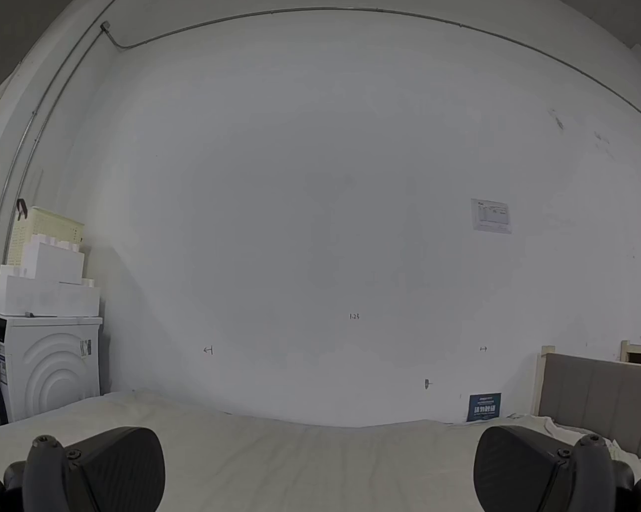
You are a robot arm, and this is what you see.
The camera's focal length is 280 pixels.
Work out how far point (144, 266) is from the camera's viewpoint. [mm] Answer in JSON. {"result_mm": 1272}
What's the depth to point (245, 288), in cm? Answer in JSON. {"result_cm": 121.5}
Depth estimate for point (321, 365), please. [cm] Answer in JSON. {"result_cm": 112.2}
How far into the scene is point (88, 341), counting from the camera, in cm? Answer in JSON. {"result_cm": 99.9}
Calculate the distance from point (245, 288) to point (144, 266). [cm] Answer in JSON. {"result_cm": 58.7}
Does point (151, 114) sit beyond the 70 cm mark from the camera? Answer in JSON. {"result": true}
